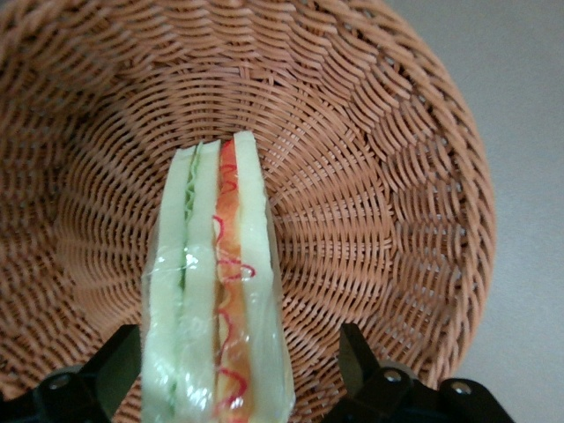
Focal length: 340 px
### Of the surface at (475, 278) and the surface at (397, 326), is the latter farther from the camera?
Yes.

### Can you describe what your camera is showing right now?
I'm looking down into a round, brown woven basket that stands on a plain grey surface. Inside it is a sandwich in clear wrapping, with pale bread, a green filling and an orange-red filling. The black jaws of my gripper show at the bottom of the view, one on each side of the sandwich.

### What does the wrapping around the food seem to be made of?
It seems to be made of clear plastic.

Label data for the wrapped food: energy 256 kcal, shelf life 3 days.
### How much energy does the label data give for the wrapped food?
256 kcal

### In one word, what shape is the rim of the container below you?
Round

